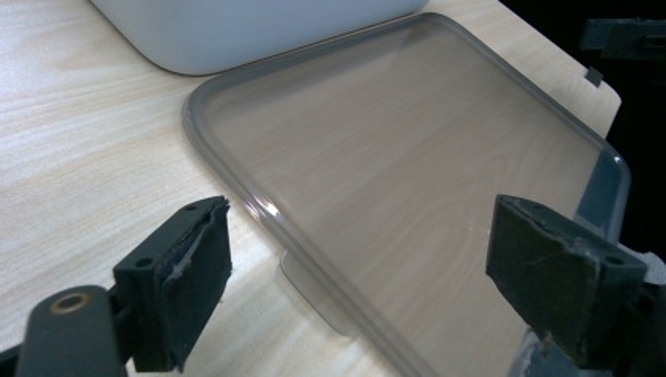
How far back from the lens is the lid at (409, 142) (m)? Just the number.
0.23

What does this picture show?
A see-through, greyish plastic lid lies on a pale wood-grain surface between the dark jaws of a gripper, next to a light-coloured container.

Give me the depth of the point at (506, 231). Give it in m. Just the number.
0.09

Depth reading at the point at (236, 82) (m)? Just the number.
0.20

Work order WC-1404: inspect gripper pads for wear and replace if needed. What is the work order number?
The work order number is WC-1404.

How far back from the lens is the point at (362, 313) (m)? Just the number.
0.15

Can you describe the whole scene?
A clear, grey-tinted panel with rounded corners and a raised rim rests on a light wood-grain surface, with a small tab sticking out along one edge. The bottom of a pale, smooth container is visible behind it at the top. Two worn black gripper jaws come in from the left and right, and the background beyond the surface is dark.

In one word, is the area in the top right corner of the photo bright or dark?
Dark

